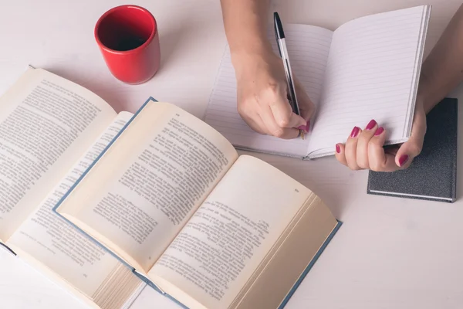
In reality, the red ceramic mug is 6.8 centimeters wide.
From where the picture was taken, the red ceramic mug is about 94.6 centimeters away.
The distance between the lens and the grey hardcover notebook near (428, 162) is 88.4 centimeters.
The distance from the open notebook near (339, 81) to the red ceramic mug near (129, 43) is 24.7 centimeters.
